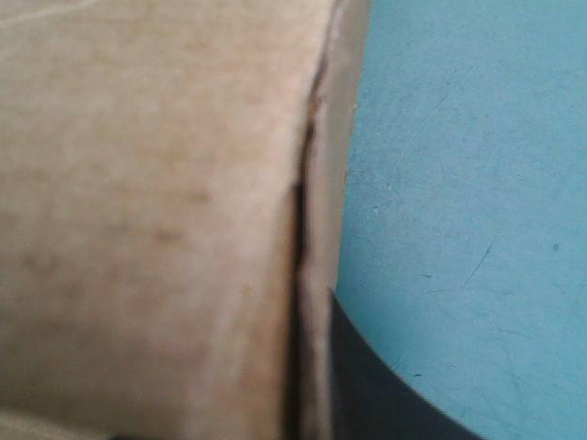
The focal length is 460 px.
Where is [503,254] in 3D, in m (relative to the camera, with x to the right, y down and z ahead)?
(0.121, 0.019, 0.269)

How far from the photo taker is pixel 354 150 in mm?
288

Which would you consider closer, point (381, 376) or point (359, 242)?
point (381, 376)

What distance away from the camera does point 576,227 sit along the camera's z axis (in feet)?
0.870

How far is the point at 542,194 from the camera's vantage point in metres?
0.270

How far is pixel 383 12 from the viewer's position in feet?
0.975

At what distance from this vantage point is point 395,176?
0.283m

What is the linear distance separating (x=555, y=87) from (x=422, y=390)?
0.640ft

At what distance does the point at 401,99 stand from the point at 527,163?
83mm

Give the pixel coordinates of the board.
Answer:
(154,212)

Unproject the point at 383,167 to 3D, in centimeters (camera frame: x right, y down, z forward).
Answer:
(5.5, -3.3, 28.4)

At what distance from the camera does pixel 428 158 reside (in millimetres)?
282

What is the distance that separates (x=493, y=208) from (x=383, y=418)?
0.233m

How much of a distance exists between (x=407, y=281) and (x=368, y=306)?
2.7cm

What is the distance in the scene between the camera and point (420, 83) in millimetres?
288

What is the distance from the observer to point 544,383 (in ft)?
0.844

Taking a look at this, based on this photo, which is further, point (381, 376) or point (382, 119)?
point (382, 119)
